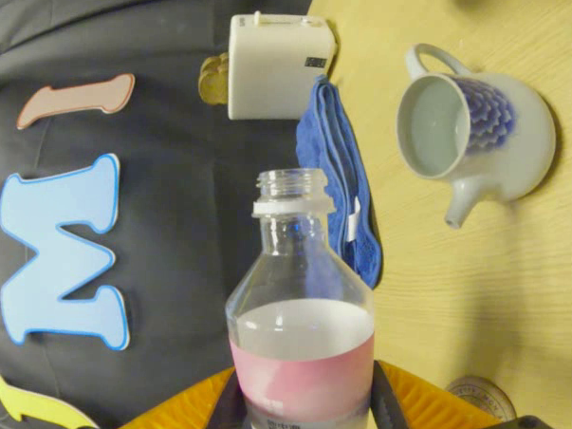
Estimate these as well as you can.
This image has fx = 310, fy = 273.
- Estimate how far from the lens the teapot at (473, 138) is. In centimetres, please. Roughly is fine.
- Roughly 11 cm.
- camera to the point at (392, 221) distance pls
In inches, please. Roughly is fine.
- Roughly 12 in.
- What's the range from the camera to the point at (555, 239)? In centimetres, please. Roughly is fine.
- Roughly 12 cm.
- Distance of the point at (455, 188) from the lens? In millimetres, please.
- Roughly 139 mm.
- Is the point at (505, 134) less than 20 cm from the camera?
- Yes.
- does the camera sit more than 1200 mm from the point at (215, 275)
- No.
